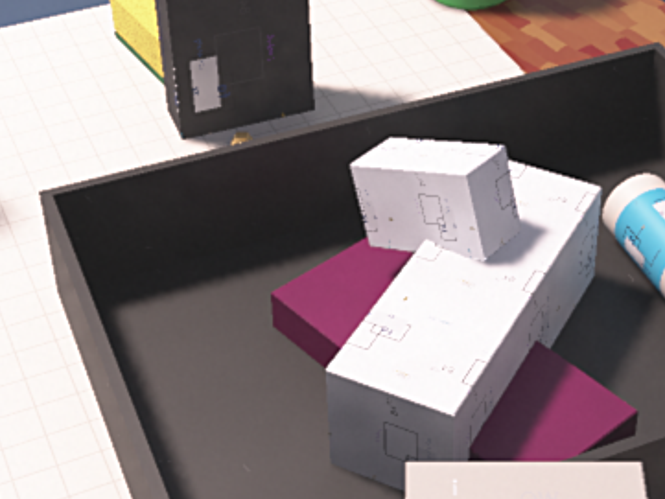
<question>Is it more than 300 mm from the camera to the box at <437, 196>? Return a boolean.</question>
<answer>true</answer>
<question>Which is nearer to us in this shot, the spot at pixel <65, 255> or the spot at pixel <210, 104>? Reply in plain English.</question>
<answer>The spot at pixel <65, 255>.</answer>
<question>Is the spot at pixel <433, 240> more distant from the camera than 1000 mm? Return a boolean.</question>
<answer>false</answer>
<question>What's the depth to the spot at pixel <220, 498>? Reply in plain English.</question>
<answer>The spot at pixel <220, 498> sits about 784 mm away.</answer>
<question>Can you tell how far the spot at pixel <420, 426> is from the camera? Reply in plain English.</question>
<answer>That's 744 mm.</answer>
<question>What depth would a depth sensor at the camera report for the spot at pixel <588, 150>? Reply in plain English.</question>
<answer>It's roughly 992 mm from the lens.</answer>
